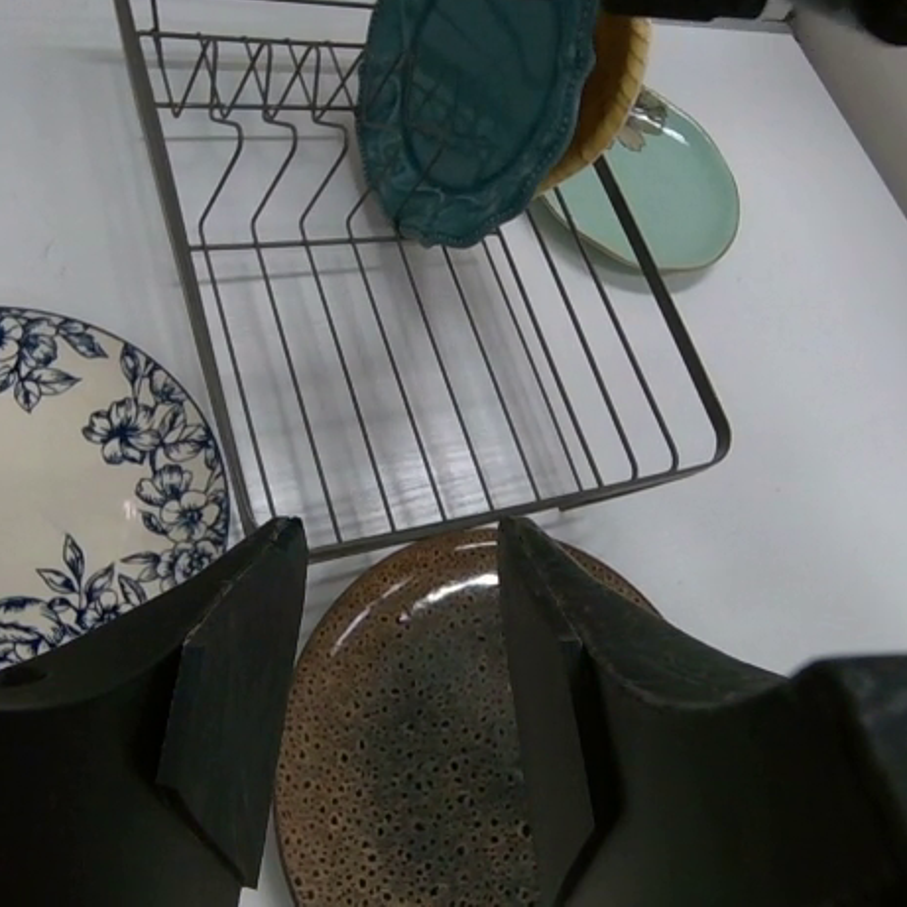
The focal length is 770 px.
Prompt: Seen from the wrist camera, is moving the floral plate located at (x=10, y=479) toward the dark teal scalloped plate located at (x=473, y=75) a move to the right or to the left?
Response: right

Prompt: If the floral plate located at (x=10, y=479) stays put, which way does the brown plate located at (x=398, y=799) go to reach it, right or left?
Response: left

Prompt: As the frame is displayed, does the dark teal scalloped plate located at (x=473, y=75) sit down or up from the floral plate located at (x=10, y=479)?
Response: up

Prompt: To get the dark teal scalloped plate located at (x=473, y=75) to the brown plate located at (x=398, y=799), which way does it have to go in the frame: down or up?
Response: down

